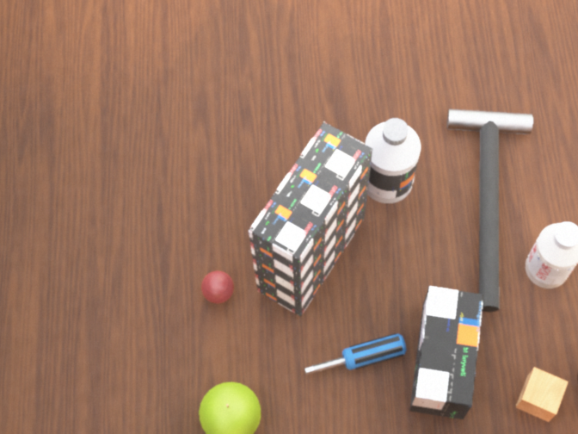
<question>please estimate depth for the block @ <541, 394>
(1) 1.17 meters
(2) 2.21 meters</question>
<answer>(1)</answer>
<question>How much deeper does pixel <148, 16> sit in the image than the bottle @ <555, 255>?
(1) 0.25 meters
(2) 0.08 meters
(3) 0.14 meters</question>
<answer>(1)</answer>
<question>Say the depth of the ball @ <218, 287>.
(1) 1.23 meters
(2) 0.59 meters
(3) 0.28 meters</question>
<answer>(1)</answer>
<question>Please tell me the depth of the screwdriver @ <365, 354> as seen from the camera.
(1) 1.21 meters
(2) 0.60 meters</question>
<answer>(1)</answer>
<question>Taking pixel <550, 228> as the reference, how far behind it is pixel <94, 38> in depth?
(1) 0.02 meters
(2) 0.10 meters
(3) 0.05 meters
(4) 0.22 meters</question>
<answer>(4)</answer>
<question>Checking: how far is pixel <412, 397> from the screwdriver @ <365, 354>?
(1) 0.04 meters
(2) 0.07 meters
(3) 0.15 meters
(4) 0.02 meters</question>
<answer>(2)</answer>
